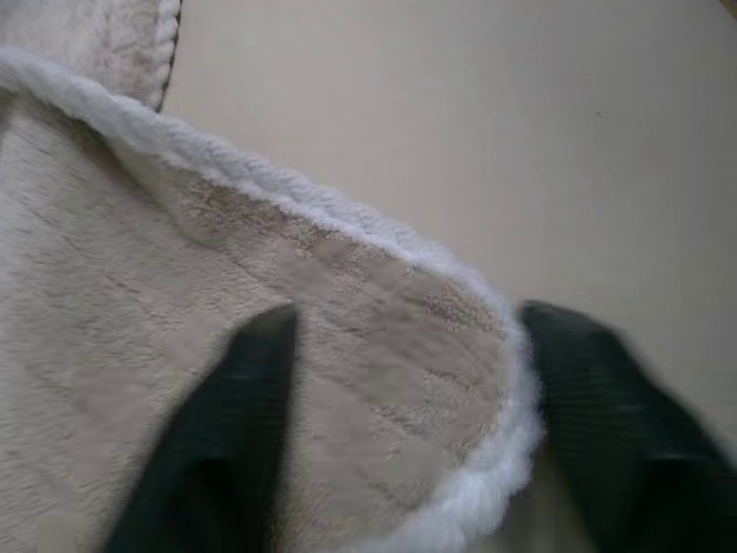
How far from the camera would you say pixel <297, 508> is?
8.9 cm.
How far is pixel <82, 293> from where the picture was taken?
10.9 cm.
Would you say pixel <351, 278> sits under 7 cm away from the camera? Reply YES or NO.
NO.
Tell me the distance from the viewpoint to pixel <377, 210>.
10.2 cm.
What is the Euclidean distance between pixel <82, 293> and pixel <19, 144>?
4.5 cm.
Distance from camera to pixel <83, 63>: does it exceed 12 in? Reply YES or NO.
NO.
